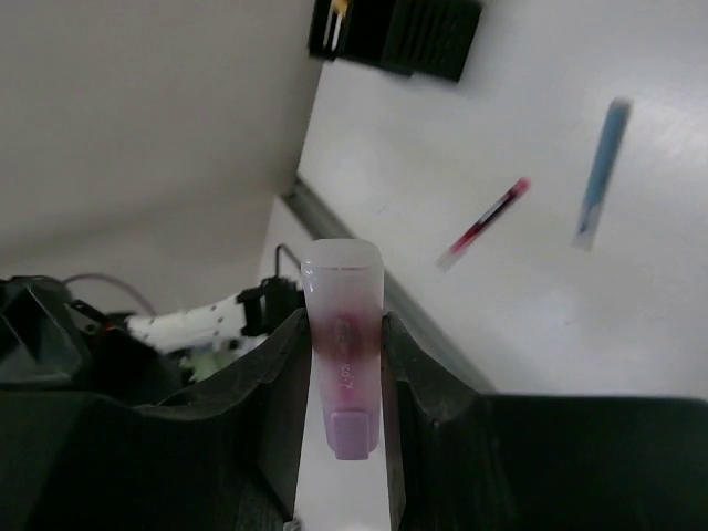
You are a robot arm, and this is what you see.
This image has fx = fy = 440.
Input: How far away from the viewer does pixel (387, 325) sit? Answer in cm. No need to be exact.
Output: Its depth is about 12 centimeters.
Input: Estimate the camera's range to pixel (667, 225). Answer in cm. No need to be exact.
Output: Its depth is about 31 centimeters.
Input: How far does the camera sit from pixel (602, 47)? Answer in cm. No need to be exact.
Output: It's roughly 34 centimeters from the lens.
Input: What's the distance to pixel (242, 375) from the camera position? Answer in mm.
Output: Pixel (242, 375) sits about 87 millimeters away.
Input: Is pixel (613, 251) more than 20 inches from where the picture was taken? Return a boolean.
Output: False
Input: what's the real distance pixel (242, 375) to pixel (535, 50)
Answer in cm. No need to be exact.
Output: It comes to 42 centimeters.
